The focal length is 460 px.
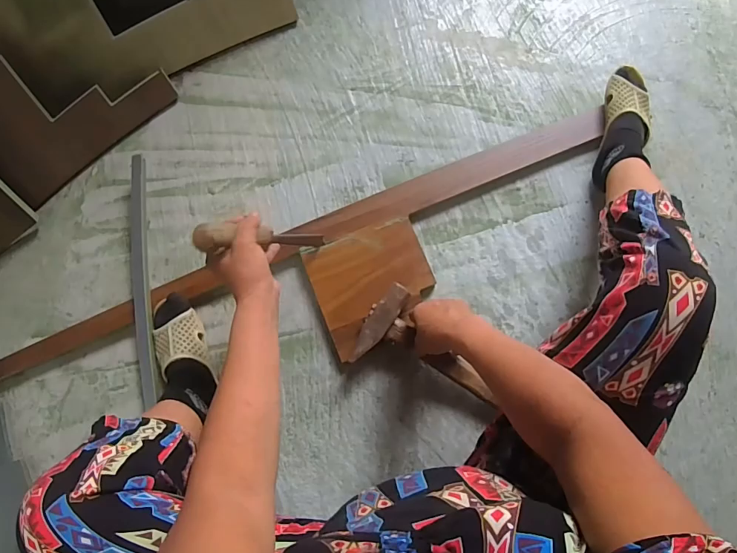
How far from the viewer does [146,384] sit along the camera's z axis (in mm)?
641

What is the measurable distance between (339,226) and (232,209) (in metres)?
0.186

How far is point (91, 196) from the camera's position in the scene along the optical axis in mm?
747

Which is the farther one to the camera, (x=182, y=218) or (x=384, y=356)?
(x=182, y=218)

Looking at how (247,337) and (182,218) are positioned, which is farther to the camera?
(182,218)

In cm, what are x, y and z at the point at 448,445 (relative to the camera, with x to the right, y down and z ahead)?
(12.0, 24.8, 63.3)

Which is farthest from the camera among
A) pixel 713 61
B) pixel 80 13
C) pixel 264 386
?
pixel 713 61

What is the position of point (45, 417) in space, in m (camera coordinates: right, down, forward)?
(-0.605, 0.278, 0.677)

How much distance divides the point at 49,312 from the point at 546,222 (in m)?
0.900

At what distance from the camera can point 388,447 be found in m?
0.640

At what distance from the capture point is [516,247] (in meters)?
0.679

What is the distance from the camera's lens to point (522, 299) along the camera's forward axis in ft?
2.178

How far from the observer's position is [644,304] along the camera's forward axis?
0.349 meters

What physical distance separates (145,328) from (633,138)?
2.695 ft

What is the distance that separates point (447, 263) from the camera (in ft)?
2.231

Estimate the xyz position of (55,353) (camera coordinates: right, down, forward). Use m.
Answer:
(-0.583, 0.154, 0.703)

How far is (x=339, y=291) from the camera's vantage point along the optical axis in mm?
658

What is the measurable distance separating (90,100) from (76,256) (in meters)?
0.298

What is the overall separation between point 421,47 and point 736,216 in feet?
2.299

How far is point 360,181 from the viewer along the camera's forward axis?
28.02 inches

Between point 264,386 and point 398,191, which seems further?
point 398,191

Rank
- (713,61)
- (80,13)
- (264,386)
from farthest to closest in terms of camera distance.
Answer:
(713,61), (80,13), (264,386)

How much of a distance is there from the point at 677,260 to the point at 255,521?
0.420 metres
